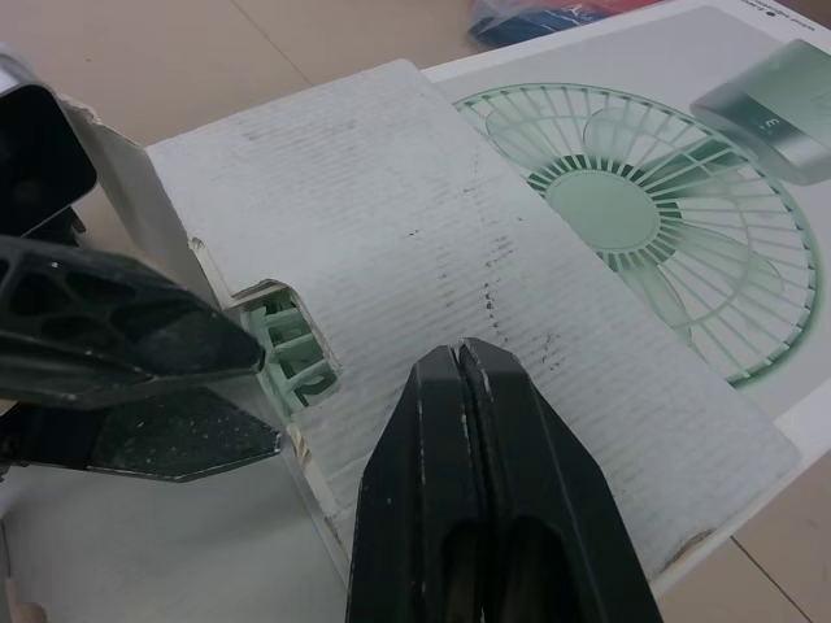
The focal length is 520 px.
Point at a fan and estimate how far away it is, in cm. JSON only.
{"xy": [708, 239], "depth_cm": 13.2}
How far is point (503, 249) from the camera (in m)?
0.12
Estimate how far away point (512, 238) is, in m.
0.12
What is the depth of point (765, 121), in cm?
16.3
